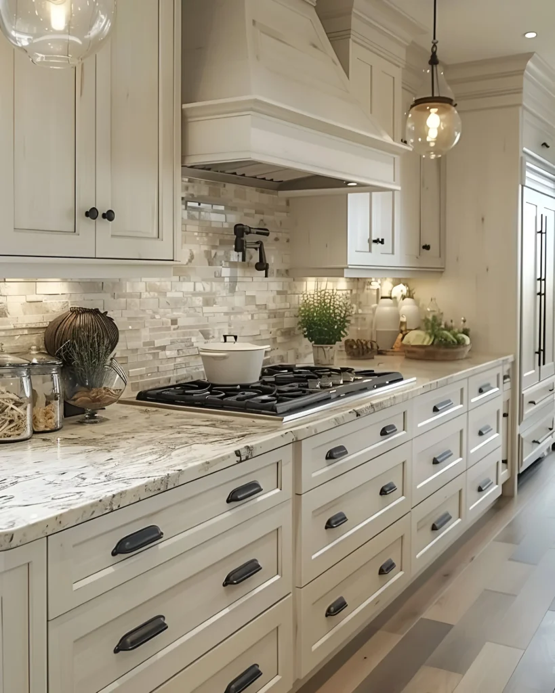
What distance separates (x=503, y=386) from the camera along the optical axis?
4402 millimetres

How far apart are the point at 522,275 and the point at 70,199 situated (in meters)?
3.29

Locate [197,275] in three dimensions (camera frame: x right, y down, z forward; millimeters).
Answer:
(-323, -286, 3055)

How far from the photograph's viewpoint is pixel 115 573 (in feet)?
5.16

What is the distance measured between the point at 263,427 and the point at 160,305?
856mm

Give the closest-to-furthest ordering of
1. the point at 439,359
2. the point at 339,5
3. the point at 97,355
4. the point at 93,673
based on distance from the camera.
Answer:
the point at 93,673 < the point at 97,355 < the point at 339,5 < the point at 439,359

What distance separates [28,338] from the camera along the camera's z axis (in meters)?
2.31

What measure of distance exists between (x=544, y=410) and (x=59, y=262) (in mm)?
4079

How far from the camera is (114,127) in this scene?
2.15 metres

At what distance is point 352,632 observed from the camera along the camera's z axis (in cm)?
265

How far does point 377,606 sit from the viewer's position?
2.80 meters

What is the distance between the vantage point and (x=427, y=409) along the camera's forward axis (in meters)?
3.25

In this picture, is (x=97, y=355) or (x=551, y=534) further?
(x=551, y=534)

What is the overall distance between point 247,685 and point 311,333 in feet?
6.11

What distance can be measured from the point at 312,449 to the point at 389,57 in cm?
227

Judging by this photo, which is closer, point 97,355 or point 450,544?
point 97,355

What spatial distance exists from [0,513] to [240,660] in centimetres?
92

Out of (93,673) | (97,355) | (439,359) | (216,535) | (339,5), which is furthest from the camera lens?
(439,359)

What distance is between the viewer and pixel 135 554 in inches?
64.1

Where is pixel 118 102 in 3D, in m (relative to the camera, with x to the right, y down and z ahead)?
(-0.46, -0.70, 2.16)

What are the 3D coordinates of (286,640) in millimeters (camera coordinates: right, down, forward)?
(28, 871, 2238)

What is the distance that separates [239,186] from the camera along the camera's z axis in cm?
326

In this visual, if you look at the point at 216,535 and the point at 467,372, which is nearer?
the point at 216,535
